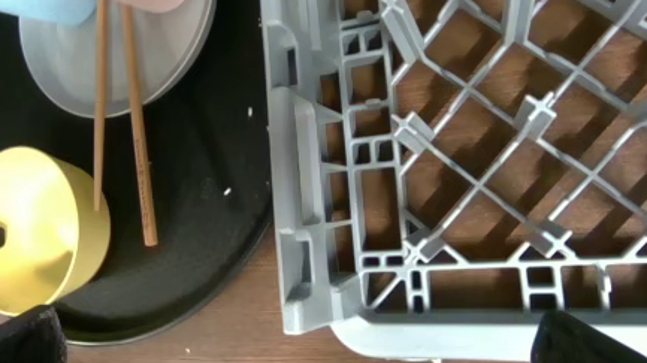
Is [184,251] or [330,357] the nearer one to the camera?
[330,357]

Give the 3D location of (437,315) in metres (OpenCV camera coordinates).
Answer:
(0.061, 0.073, 0.273)

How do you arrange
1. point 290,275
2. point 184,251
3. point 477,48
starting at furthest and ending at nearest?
1. point 184,251
2. point 477,48
3. point 290,275

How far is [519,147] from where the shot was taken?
0.275 m

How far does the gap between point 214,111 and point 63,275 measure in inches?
7.18

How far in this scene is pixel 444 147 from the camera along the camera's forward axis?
288mm

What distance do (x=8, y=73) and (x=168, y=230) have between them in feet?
0.721

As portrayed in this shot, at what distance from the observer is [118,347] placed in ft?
1.203

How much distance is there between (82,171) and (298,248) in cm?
24.1

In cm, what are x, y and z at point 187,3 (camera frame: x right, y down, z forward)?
(-10.0, -13.1, 34.5)

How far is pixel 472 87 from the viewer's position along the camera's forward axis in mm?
269

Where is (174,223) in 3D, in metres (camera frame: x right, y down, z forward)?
(-0.109, 0.030, 0.347)

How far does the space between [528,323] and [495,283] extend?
0.034 metres

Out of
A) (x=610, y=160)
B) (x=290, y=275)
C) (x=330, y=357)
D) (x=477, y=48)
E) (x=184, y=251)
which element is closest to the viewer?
(x=290, y=275)

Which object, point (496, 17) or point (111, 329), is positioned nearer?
point (496, 17)

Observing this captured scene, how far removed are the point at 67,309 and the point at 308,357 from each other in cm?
20.3

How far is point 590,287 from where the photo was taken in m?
0.259

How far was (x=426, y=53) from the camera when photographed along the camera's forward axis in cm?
29.1

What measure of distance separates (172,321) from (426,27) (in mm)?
250

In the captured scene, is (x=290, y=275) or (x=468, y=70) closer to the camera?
(x=290, y=275)

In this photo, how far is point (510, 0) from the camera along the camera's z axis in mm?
211

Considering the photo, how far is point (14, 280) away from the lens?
0.362 m

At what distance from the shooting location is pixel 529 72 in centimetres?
27.4
